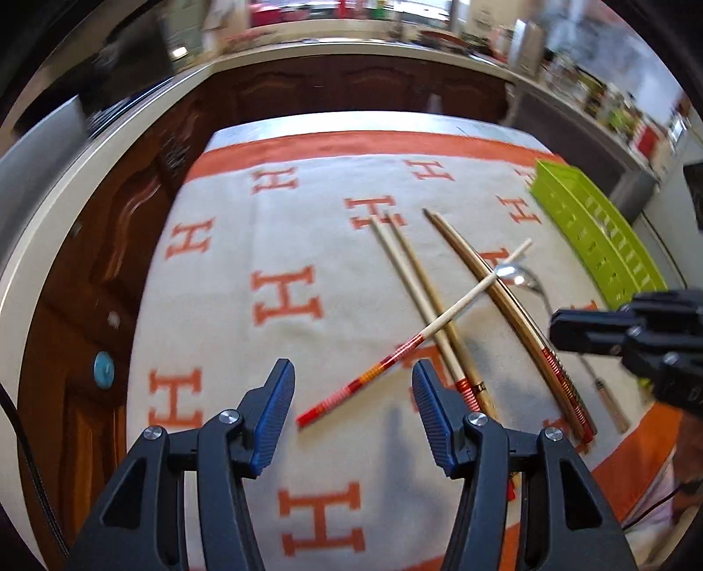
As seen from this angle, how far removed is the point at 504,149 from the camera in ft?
1.054

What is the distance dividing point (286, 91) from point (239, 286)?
810 mm

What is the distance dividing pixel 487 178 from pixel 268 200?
248 mm

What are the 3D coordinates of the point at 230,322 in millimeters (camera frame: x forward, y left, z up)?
(172, 82, -17)

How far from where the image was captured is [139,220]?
314mm

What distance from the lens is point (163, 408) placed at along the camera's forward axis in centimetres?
13.8

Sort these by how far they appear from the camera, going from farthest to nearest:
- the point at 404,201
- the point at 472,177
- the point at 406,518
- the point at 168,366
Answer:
1. the point at 472,177
2. the point at 404,201
3. the point at 168,366
4. the point at 406,518

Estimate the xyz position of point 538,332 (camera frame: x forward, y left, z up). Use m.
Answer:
(0.166, -0.141, -0.026)

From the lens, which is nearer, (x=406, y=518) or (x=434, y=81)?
(x=406, y=518)

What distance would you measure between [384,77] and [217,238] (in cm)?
84.8

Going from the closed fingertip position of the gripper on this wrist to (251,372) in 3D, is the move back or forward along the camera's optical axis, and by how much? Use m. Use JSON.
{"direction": "forward", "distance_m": 0.024}

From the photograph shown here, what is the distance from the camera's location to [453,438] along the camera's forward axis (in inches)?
2.76

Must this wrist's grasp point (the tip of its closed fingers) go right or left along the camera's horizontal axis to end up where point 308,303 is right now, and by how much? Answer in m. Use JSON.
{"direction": "left", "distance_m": 0.027}

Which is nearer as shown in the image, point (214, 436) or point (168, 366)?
point (214, 436)

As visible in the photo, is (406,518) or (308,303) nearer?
(406,518)

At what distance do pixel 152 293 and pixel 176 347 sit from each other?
2.45 inches

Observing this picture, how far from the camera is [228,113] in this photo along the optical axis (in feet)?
2.181

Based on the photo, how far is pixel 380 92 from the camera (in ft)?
2.353

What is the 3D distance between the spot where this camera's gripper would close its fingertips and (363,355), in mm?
33

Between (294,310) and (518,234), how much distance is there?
0.718ft

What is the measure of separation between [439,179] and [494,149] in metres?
0.165

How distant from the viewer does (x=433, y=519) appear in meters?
0.109

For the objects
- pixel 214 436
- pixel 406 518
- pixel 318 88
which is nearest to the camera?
pixel 214 436

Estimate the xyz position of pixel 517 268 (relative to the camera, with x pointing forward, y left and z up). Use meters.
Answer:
(0.197, -0.142, 0.025)

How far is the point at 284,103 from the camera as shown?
0.694 m

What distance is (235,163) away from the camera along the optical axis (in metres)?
0.275

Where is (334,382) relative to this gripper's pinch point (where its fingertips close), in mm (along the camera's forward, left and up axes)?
(23, 9, -15)
